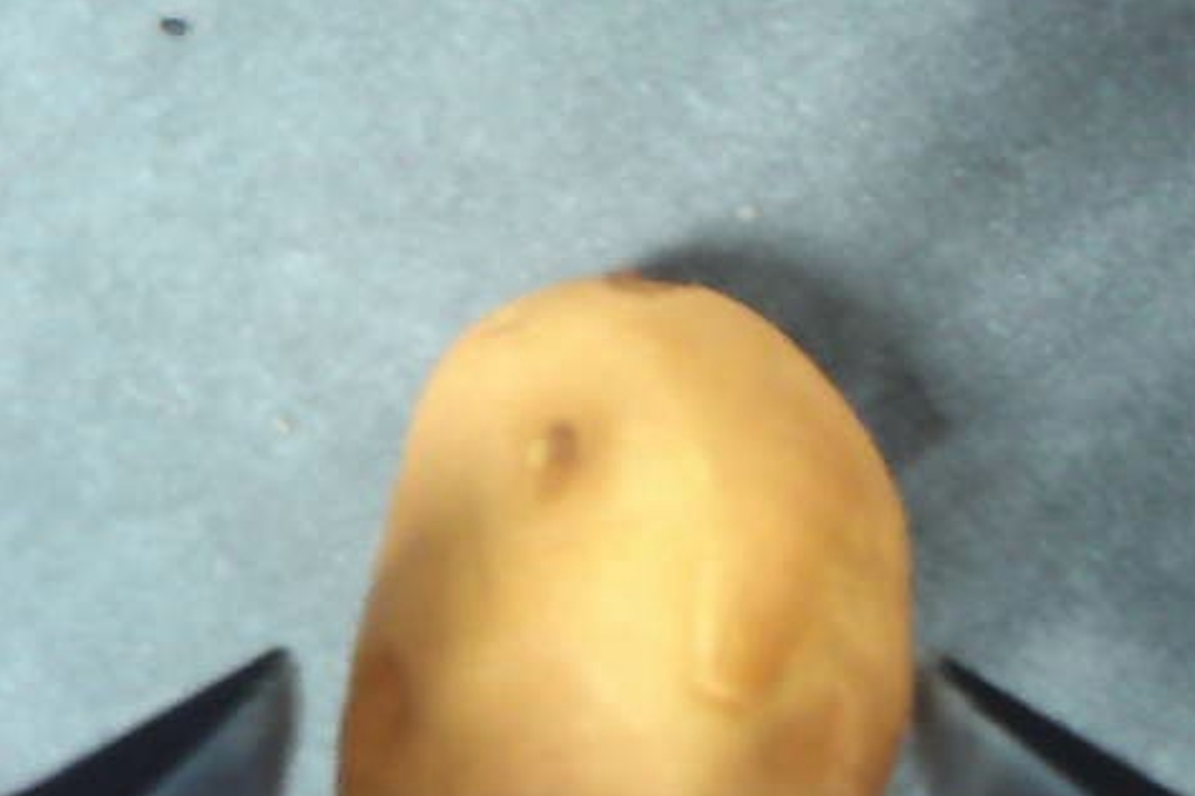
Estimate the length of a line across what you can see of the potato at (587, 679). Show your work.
Actual span ≈ 5.4 cm
Edge pixels: (361, 637), (899, 738)
Apparent span = √((899 − 361)² + (738 − 637)²) = 547 px
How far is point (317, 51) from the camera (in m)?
0.146
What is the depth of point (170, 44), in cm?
14.8
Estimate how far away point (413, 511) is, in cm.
11.8
